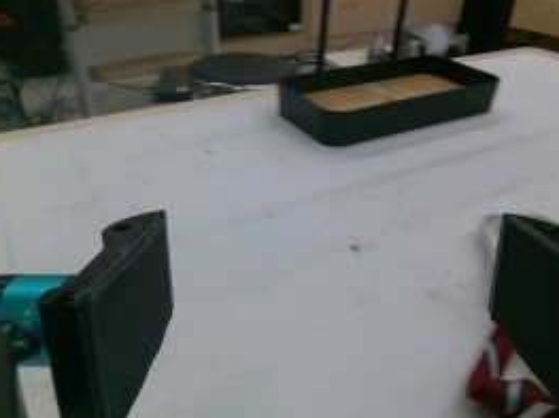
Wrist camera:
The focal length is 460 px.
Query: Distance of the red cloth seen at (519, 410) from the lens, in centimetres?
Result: 15.5 cm, roughly.
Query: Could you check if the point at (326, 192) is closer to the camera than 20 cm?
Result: no
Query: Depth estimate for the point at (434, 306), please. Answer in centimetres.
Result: Somewhere near 22.3 cm.
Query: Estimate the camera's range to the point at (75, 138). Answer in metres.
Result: It's 0.377 m away.
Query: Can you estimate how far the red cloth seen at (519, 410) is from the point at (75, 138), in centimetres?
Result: Estimated: 35.6 cm.
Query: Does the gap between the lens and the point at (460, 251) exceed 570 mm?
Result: no
